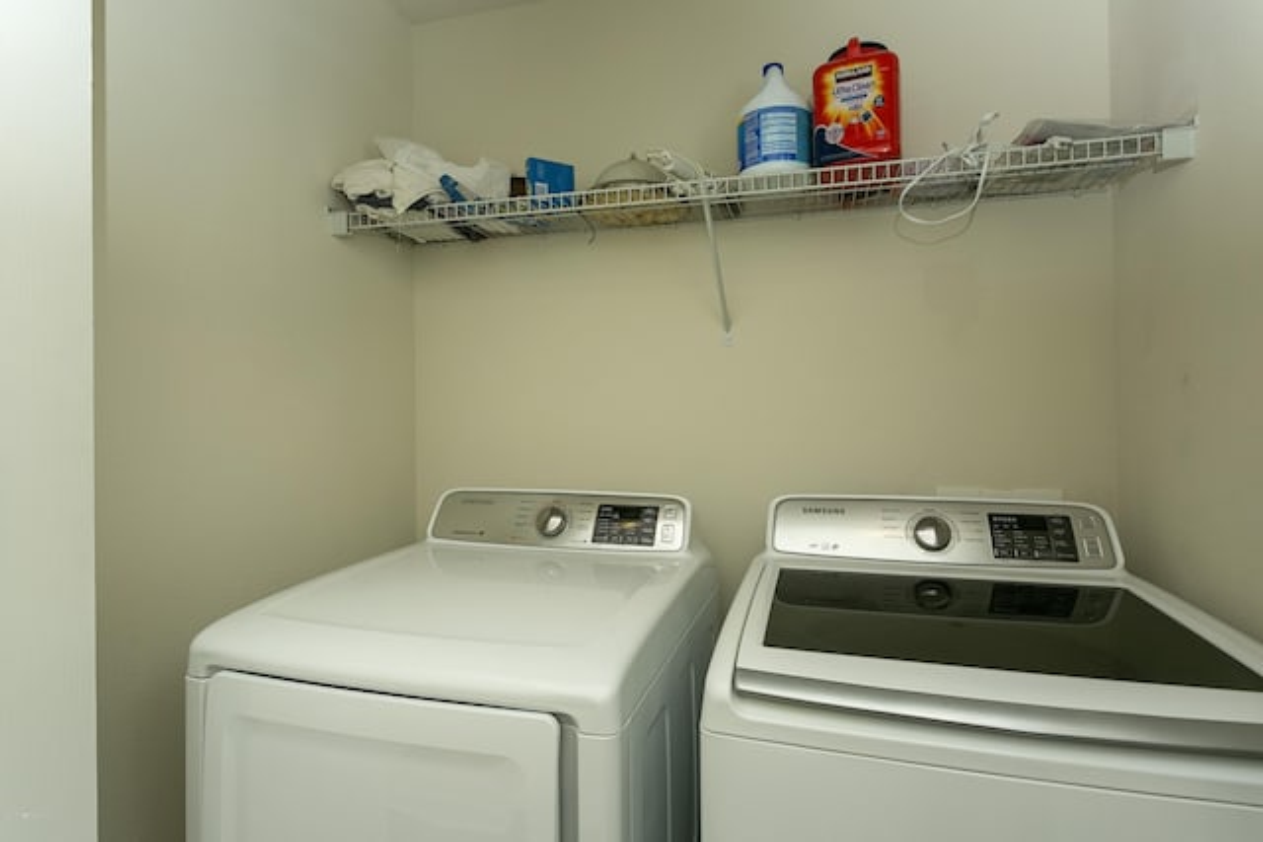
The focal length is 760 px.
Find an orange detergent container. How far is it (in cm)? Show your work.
Location: (855, 105)
Edges: (845, 162), (869, 42)
Apparent size = √((869 - 845)² + (162 - 42)²) = 122 px
True size ≈ 24.6 cm
Distance = focal length · true size / apparent size = 760 · 24.6 / 122 = 153.2 cm
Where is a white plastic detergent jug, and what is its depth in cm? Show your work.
Location: (774, 127)
Edges: (768, 172), (780, 64)
Apparent size = √((780 - 768)² + (172 - 64)²) = 109 px
True size ≈ 22.1 cm
Distance = focal length · true size / apparent size = 760 · 22.1 / 109 = 154.1 cm
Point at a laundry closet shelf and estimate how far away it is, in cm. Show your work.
Location: (790, 192)
Edges: (334, 233), (1192, 150)
Apparent size = √((1192 - 334)² + (233 - 150)²) = 862 px
True size ≈ 180.5 cm
Distance = focal length · true size / apparent size = 760 · 180.5 / 862 = 159.1 cm
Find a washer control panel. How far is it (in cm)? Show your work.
Location: (946, 529)
Edges: (768, 525), (1115, 537)
Apparent size = √((1115 - 768)² + (537 - 525)²) = 347 px
True size ≈ 68.8 cm
Distance = focal length · true size / apparent size = 760 · 68.8 / 347 = 150.7 cm
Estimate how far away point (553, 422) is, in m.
1.978
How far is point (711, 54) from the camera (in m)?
1.847
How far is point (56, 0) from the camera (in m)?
0.848
